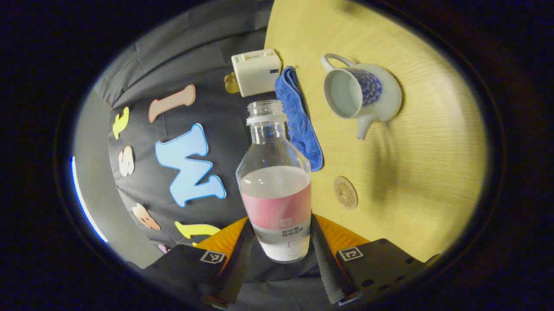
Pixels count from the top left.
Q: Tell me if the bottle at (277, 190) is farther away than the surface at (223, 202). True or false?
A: false
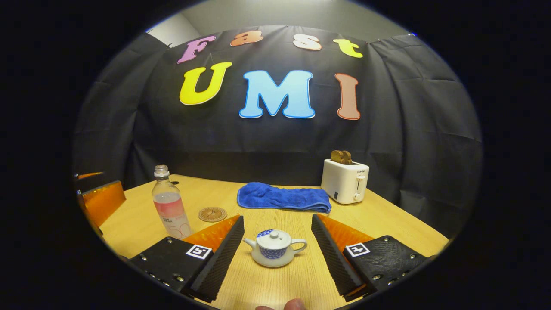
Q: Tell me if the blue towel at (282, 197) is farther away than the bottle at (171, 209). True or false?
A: true
